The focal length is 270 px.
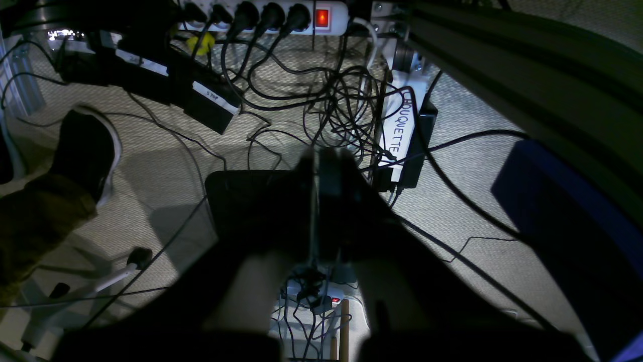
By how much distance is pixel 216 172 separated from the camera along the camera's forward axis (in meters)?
0.610

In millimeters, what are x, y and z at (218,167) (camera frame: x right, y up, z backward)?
(-246, 38, -623)

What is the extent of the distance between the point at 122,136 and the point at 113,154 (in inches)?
1.77

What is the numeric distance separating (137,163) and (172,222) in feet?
0.616

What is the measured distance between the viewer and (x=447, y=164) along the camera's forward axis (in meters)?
0.628

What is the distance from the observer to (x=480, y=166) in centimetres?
63.1

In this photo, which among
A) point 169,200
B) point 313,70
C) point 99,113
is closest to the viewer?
point 313,70

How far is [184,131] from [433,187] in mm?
586

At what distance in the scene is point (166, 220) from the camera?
0.736m

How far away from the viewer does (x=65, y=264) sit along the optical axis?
85.4cm

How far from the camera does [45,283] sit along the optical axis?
0.868m

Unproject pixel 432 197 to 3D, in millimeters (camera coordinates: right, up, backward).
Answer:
(268, -36, -688)

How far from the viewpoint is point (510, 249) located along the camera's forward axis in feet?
2.587

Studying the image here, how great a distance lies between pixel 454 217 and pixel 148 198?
31.29 inches

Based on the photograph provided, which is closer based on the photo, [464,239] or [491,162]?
[491,162]

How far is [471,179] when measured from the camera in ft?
2.139

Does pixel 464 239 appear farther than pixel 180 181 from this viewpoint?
Yes

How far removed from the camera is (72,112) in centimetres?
54.9

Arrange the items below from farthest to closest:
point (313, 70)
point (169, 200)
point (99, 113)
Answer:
point (169, 200), point (99, 113), point (313, 70)

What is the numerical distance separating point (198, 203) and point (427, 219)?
1.963ft

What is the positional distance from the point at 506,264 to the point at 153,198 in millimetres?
1013

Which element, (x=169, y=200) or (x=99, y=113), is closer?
(x=99, y=113)

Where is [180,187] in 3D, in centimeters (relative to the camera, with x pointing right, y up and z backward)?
(-35.9, -1.0, -66.7)
